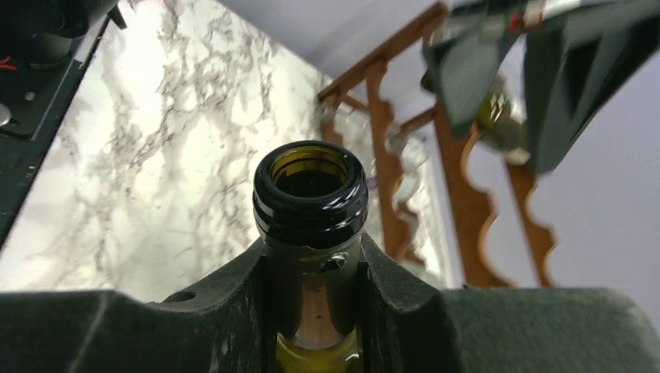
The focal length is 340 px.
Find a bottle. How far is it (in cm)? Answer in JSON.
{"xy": [319, 242], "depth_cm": 8.5}
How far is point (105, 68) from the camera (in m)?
0.39
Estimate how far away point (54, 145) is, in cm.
32.6
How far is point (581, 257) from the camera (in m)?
0.60
